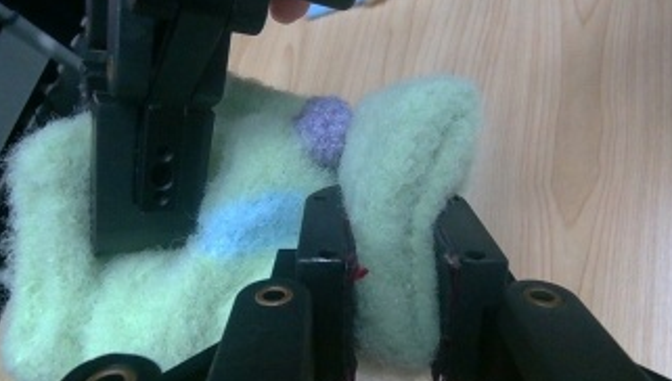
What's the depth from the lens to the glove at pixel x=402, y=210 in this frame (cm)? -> roughly 8.6 centimetres
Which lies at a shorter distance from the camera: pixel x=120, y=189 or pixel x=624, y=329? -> pixel x=120, y=189
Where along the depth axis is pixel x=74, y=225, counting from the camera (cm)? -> roughly 10.6 centimetres
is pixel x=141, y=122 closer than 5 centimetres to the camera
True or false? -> false
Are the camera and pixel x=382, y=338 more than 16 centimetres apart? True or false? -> false
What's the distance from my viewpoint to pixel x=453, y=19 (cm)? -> roughly 32.0 centimetres
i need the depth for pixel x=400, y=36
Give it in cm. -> roughly 33.7 centimetres
